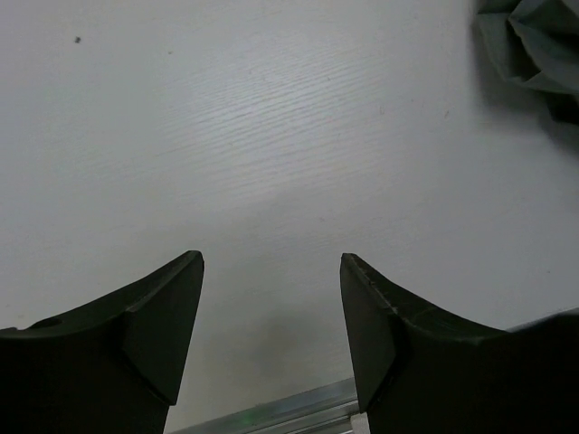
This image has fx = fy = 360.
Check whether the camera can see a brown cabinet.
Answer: nope
